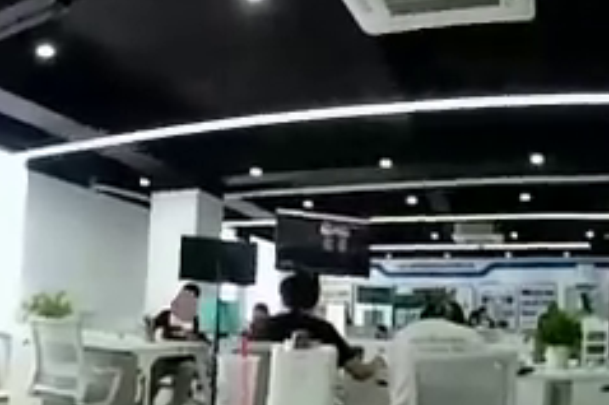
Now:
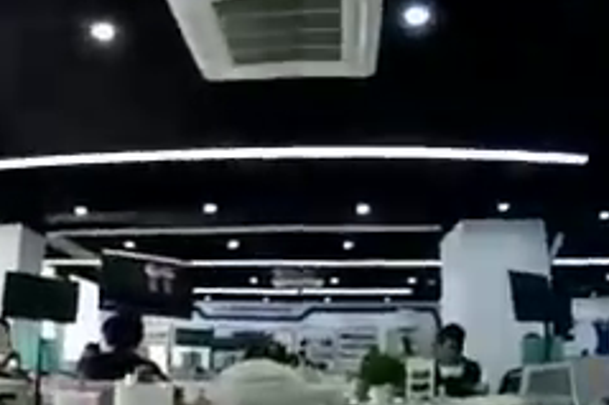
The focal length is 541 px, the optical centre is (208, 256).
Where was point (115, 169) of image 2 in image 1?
[282, 129]
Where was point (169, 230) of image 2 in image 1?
[345, 187]
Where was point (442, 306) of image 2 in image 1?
out of view
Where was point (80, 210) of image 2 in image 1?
[255, 171]
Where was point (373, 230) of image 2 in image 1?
[548, 181]
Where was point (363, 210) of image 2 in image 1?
[537, 160]
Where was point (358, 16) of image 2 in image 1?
out of view
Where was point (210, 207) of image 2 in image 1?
[384, 163]
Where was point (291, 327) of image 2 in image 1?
[473, 283]
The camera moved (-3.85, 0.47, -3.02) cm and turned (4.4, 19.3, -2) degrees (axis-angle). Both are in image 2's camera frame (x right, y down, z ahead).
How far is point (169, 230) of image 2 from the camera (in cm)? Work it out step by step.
Same point in image 1: (345, 187)
Lens distortion: small
With the camera's turn undone = (345, 187) rotated by (-4.4, -19.3, 2) degrees = (161, 232)
Parallax in x = 161 − 169 = -8 px, too small to triangulate
Depth by eye ≈ 573.2 cm
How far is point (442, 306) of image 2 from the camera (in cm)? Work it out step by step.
Same point in image 1: out of view, so can't triangulate
Depth by eye ≈ 507.8 cm
